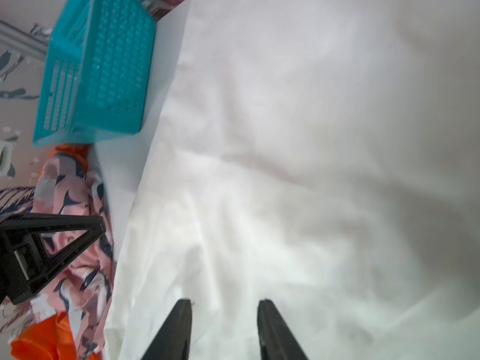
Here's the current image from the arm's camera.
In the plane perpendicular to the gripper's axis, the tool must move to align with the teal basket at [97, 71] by one hundred seventy-seven millimetres left and eighty-nine millimetres up.
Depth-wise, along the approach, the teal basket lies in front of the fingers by two hundred seventy-one millimetres.
